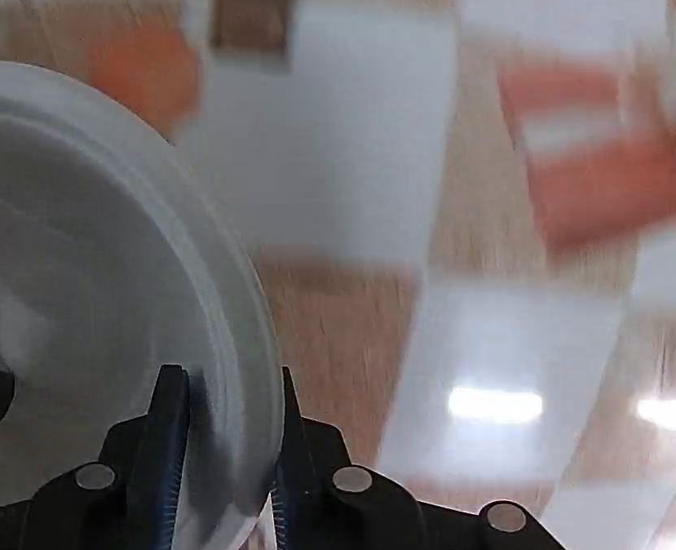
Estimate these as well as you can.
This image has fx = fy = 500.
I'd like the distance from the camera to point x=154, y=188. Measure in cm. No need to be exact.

9 centimetres

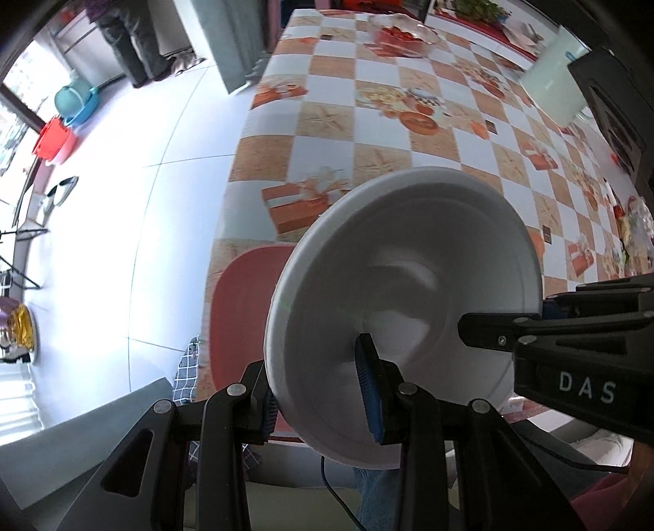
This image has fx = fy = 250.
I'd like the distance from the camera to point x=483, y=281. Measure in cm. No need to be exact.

12 centimetres

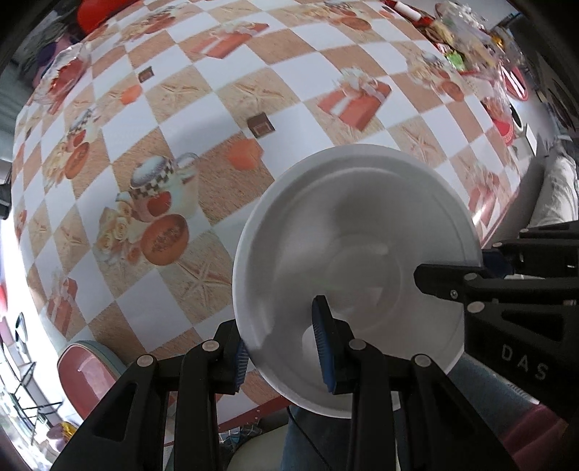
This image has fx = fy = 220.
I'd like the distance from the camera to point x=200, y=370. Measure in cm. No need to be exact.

6 centimetres

